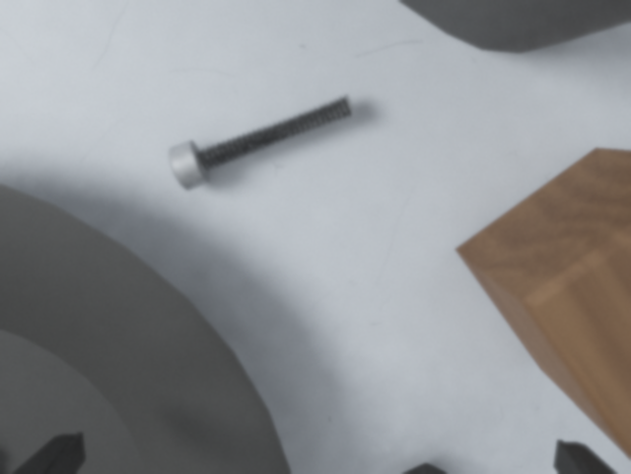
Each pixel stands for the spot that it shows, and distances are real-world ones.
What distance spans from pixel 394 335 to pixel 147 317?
0.06 m

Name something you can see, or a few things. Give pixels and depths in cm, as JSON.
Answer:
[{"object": "cube", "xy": [569, 283], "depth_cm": 7.7}, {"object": "bolt", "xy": [199, 162], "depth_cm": 10.1}]

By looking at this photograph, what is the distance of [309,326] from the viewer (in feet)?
0.38

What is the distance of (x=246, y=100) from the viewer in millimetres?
106

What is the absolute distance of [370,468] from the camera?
12.6 centimetres

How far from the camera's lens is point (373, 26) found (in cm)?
10.3

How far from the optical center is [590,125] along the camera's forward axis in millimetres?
109

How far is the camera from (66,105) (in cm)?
10.5

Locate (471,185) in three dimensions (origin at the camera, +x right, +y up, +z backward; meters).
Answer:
(0.035, 0.011, -0.111)

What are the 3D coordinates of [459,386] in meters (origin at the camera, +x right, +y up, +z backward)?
(0.035, -0.036, -0.122)

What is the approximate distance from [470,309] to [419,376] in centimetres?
2.0

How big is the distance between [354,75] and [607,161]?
0.175ft

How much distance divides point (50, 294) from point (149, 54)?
0.05m

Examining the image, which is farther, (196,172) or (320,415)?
(320,415)

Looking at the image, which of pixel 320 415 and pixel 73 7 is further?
pixel 320 415

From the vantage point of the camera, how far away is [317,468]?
12.6 cm

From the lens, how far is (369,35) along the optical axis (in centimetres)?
10.4
